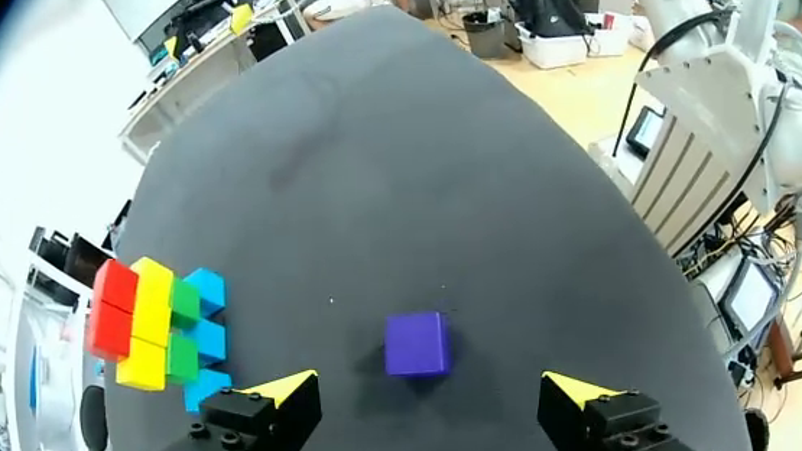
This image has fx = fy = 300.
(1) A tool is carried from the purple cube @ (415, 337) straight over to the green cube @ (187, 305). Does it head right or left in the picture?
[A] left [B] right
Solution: A
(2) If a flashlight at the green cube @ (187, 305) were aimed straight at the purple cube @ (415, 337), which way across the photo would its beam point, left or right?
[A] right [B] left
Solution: A
